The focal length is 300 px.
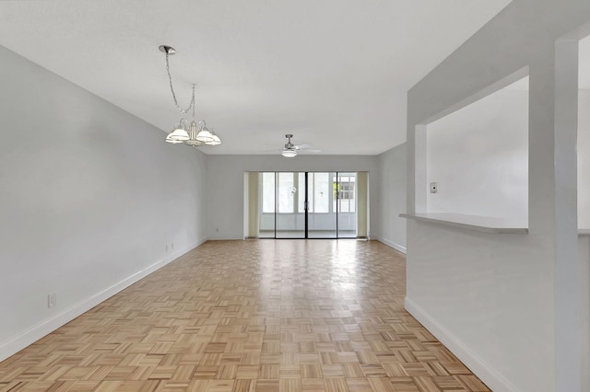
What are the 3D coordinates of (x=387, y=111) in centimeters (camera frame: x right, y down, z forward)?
(126, -115, 408)

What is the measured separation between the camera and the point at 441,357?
7.47 ft

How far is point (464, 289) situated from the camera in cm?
221

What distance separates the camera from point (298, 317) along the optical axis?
3.01m

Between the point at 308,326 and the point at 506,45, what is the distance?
2.62 m

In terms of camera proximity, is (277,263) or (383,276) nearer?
(383,276)

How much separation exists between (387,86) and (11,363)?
13.0 feet

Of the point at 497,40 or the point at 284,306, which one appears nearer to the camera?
the point at 497,40

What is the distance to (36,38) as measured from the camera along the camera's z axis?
217cm

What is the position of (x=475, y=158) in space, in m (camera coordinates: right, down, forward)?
(1.81, -0.37, 3.02)

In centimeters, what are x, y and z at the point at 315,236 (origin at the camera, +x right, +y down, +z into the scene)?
(63, 122, 916)

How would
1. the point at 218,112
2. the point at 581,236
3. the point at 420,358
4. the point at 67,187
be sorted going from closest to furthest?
1. the point at 581,236
2. the point at 420,358
3. the point at 67,187
4. the point at 218,112

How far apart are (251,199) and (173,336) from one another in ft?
20.2

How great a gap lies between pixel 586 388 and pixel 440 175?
74.5 inches

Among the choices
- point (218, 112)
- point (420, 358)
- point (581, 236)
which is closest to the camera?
point (581, 236)

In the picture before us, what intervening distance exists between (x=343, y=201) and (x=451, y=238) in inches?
282

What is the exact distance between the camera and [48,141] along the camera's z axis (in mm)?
2725

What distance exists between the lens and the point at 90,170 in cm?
331

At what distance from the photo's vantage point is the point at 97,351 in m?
2.38

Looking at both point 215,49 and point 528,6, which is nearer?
point 528,6

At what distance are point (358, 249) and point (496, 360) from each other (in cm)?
500

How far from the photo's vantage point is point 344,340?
8.31 ft

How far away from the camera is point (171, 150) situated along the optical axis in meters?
5.62
